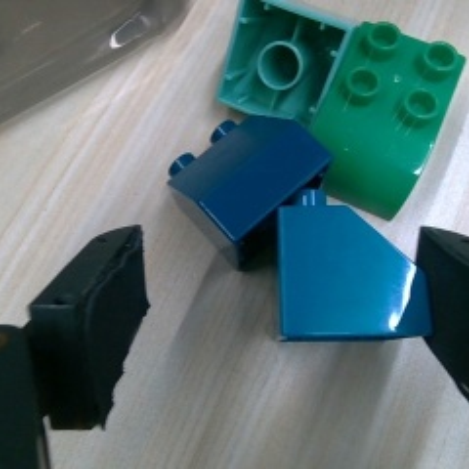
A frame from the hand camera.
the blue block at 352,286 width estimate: 2.7 centimeters
